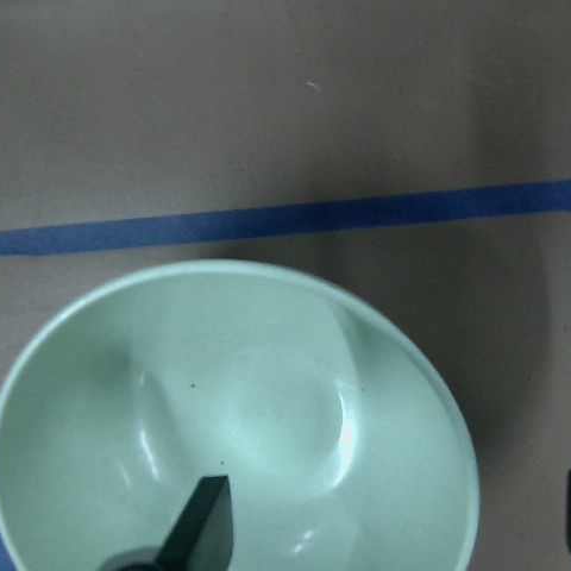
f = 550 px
Prompt: Measure how far the green bowl at (255, 374) is from the gripper's fingertips.
Response: 0.063 metres

